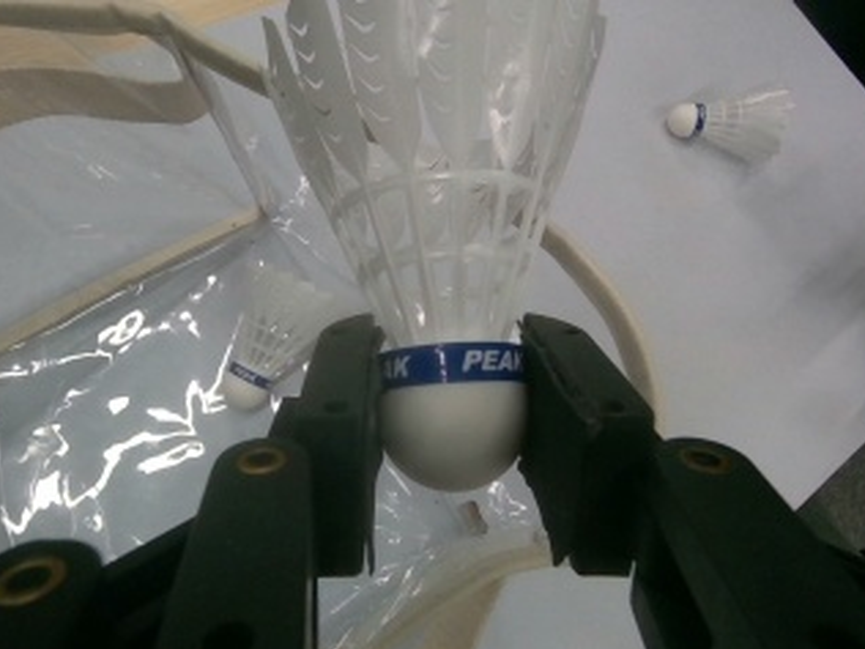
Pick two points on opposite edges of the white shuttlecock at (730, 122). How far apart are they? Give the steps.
Real size ≈ 4.2 cm
Edge pixels: (726, 99), (736, 153)
Apparent size = sqrt((736 - 726)^2 + (153 - 99)^2) = 55 px
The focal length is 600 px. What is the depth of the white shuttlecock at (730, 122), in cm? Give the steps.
Distance from the camera = focal length * real size / apparent size = 600 * 4.2 / 55 = 45.8 cm
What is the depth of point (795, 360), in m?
0.447
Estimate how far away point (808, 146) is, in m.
0.513
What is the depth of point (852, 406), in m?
0.449
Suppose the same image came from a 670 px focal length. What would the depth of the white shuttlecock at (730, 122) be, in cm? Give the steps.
Distance from the camera = focal length * real size / apparent size = 670 * 4.2 / 55 = 51.2 cm
